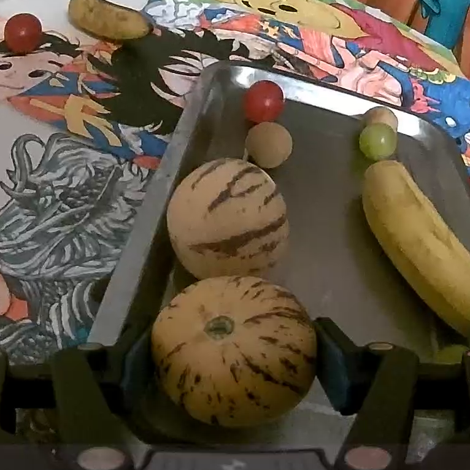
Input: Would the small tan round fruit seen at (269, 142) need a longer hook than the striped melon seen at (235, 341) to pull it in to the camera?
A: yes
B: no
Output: A
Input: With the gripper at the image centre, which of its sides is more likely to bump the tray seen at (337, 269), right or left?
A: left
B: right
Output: B
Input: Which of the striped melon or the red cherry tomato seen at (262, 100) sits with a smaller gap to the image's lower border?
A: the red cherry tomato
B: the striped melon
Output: B
